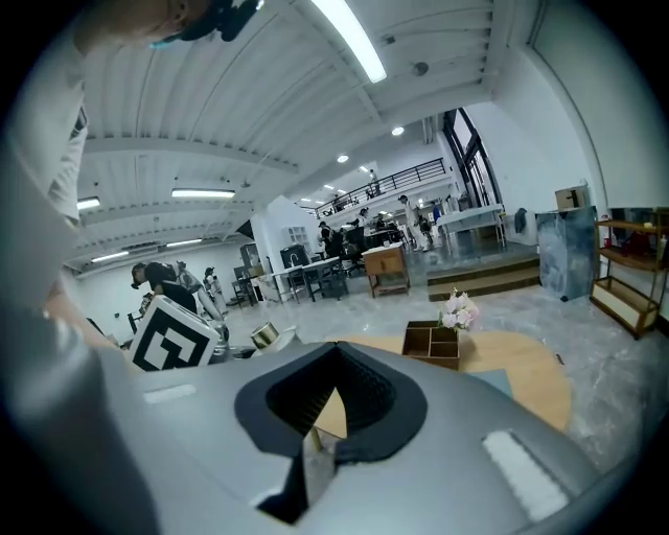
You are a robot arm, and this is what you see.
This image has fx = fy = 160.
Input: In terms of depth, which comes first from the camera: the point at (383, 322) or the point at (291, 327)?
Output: The point at (383, 322).
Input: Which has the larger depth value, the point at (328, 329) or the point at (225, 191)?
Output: The point at (225, 191).
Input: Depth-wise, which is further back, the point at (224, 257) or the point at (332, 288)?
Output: The point at (224, 257).
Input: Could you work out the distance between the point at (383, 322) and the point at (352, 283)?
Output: 1.4 m.
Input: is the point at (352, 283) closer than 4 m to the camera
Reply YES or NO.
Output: YES.
